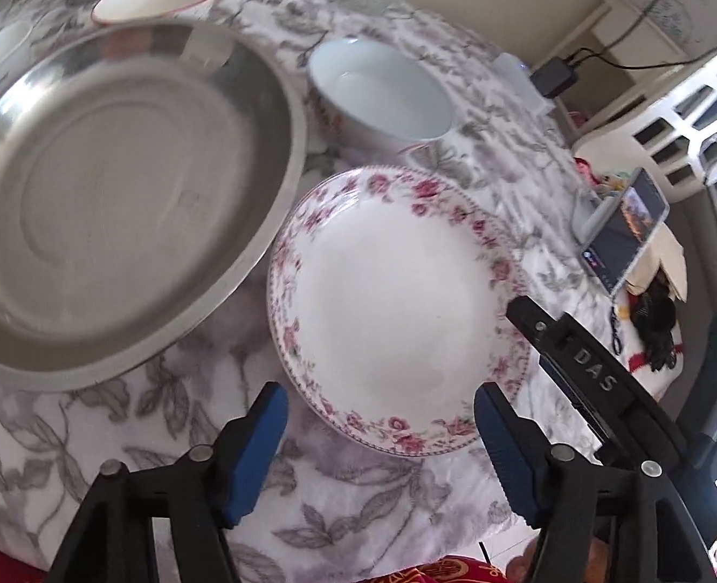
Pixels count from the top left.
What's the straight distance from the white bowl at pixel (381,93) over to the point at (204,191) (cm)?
16.3
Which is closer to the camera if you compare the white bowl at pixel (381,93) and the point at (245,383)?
point at (245,383)
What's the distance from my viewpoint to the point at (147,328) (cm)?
11.3
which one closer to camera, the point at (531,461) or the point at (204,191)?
point at (531,461)
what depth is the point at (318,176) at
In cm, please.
21.5
